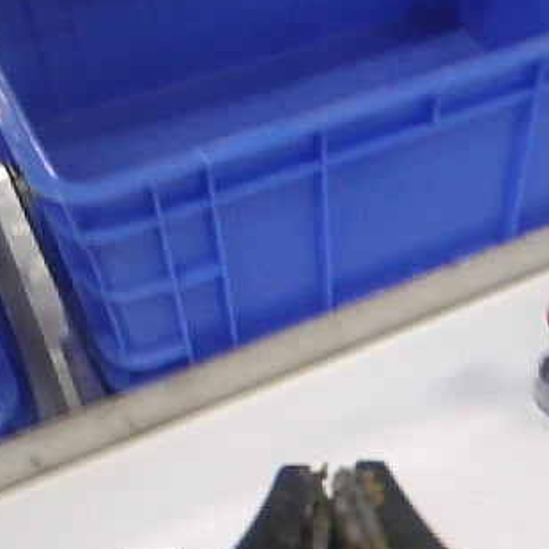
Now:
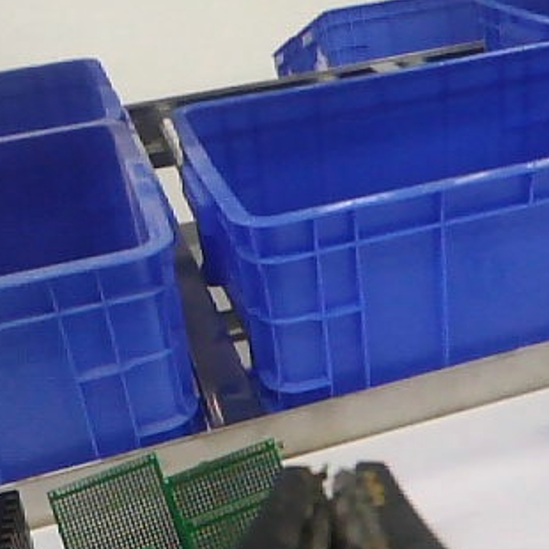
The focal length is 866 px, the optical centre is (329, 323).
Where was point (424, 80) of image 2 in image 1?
out of view
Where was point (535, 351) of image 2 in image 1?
[431, 280]
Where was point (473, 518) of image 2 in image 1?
hidden
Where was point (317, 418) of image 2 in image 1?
[176, 392]
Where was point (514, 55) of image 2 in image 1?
out of view
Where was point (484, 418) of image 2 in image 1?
[374, 369]
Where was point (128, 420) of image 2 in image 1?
out of view
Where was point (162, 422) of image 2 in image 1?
out of view
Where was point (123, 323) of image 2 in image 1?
out of view
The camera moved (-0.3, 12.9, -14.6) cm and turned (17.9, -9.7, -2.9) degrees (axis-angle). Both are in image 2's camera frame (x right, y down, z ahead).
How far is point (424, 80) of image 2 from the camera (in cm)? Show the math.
In image 1: out of view, so can't triangulate
Estimated depth ~ 88.8 cm
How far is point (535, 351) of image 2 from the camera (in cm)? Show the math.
In image 1: (431, 280)
Lens distortion: small
Corrected for the turn = (431, 280) rotated by (-17.9, 9.7, 2.9) degrees = (587, 570)
Parallax in y = 570 - 351 = 219 px
Pixels from centre = 570 - 323 = 247 px
Depth = (focal length * move down - pixels from centre * move ahead) / parallax = (866 * 12.9 - 247 * (-14.6)) / 219 = (11171.4 - (-3606.2)) / 219 = 14777.6 / 219 = 67.5 cm
